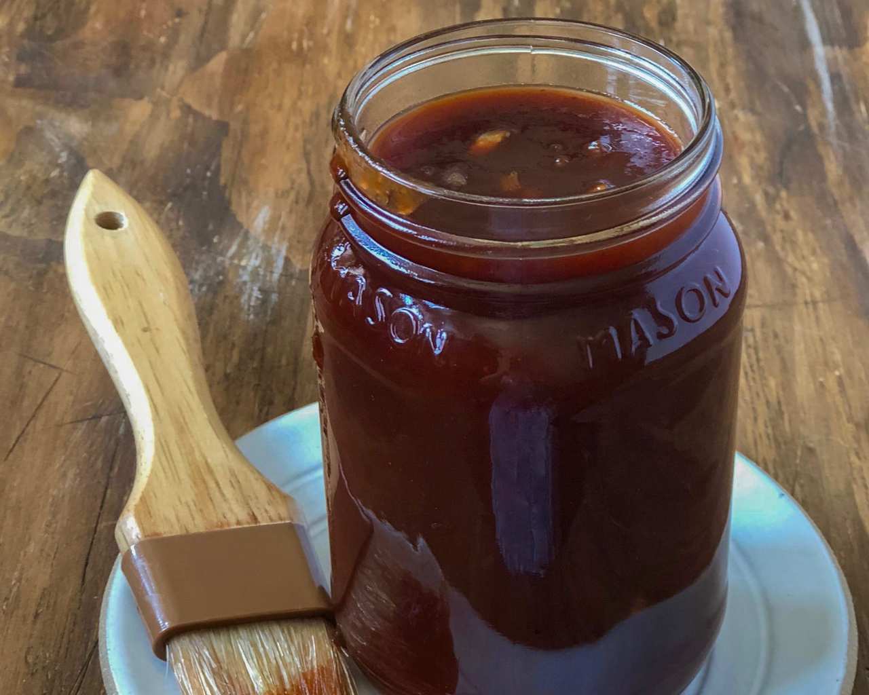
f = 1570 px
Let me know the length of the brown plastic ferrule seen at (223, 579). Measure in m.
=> Approx. 0.041 m.
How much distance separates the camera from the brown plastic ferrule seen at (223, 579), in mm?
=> Approx. 341 mm.
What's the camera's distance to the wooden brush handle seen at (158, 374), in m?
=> Approx. 0.376 m.
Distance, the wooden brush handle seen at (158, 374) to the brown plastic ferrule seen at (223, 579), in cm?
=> Approx. 6.0 cm.
